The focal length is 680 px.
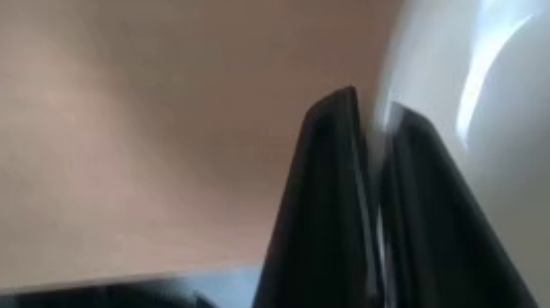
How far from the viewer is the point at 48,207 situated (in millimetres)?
133

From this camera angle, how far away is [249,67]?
0.505 ft

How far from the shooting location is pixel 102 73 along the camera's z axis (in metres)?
0.137

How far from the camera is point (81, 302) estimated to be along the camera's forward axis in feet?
2.497

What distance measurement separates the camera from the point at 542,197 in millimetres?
160

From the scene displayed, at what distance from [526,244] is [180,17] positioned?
97 mm

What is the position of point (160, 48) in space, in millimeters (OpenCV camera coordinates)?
(-24, -22, 143)

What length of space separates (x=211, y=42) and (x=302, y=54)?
24 millimetres

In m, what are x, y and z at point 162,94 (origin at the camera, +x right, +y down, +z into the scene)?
(-0.024, -0.013, 0.144)

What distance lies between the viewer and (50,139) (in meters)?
0.133

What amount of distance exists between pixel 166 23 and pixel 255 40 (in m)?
0.022

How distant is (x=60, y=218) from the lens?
13.5 centimetres

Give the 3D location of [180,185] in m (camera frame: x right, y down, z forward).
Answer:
(-0.020, 0.007, 0.147)

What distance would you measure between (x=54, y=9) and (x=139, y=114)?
0.026 m

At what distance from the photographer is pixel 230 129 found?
0.500 feet

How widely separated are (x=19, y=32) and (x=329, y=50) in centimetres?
7.1

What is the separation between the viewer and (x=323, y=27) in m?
0.164
